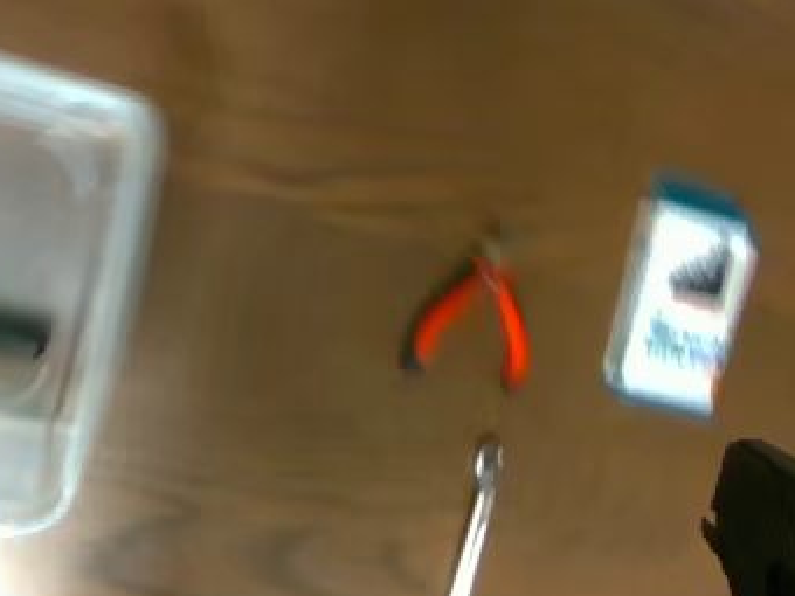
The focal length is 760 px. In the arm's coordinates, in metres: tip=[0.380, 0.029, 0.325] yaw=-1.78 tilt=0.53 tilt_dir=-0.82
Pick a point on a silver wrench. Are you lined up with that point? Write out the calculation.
Silver wrench: at (487, 454)
Where the gripper would land: (152, 286)
Gap right in the image ≈ 0.208 m
Gap up in the image ≈ -0.110 m
Image right, in the arm's axes = (cos(yaw), sin(yaw)) = (cos(-1.78), sin(-1.78)) = (-0.208, -0.978)
Image up, in the arm's axes = (-sin(yaw), cos(yaw)) = (0.978, -0.208)
Move = gap right * image right + gap up * image up = 0.208 * (-0.208, -0.978) + (-0.110) * (0.978, -0.208) = (-0.151, -0.181) m
Goal = tip + move = (0.380, 0.029) + (-0.151, -0.181) = (0.229, -0.152) m
Distance to move = sqrt((-0.151)^2 + (-0.181)^2) = 0.236 m
Lined up (within 0.02 m)? 0.236 >= 0.02, so no
